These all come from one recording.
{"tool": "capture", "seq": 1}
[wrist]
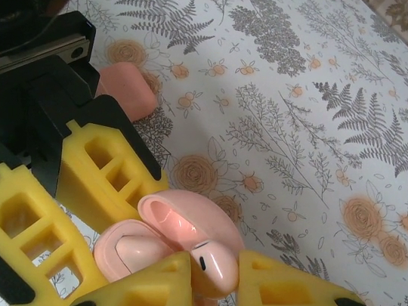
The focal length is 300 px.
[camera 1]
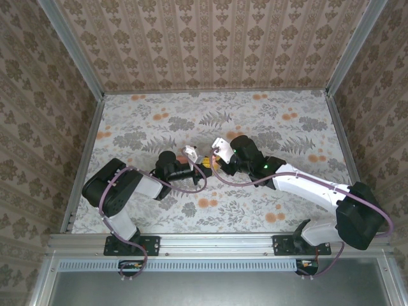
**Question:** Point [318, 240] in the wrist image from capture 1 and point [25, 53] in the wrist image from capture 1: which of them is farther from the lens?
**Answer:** Point [318, 240] in the wrist image from capture 1.

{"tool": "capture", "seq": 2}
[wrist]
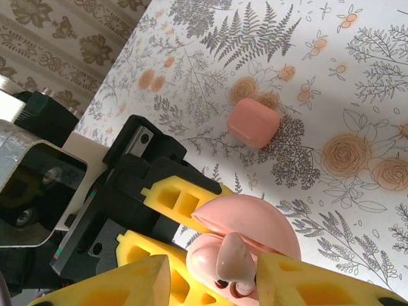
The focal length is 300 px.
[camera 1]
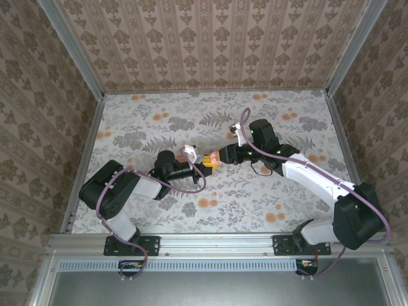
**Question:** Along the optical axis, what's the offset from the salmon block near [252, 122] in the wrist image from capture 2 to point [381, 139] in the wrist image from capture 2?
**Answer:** -0.068 meters.

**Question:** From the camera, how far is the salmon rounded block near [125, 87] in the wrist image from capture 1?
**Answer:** 0.268 meters.

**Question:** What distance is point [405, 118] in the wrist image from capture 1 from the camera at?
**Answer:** 0.362 meters.

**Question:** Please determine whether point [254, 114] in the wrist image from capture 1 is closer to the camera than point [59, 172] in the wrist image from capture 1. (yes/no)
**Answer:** No.

